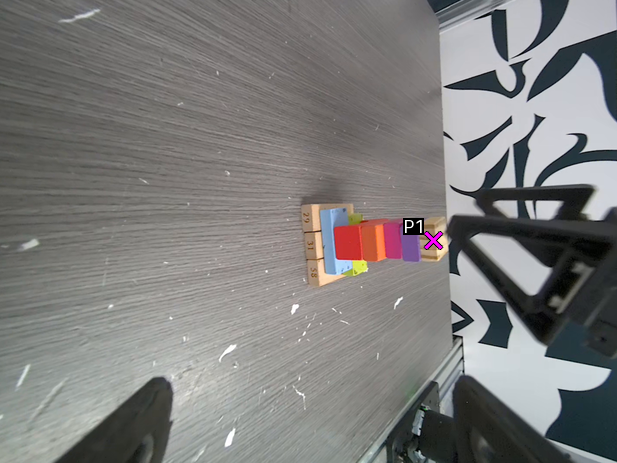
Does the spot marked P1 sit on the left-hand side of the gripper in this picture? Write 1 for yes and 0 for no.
0
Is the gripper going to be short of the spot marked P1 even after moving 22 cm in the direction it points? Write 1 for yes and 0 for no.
0
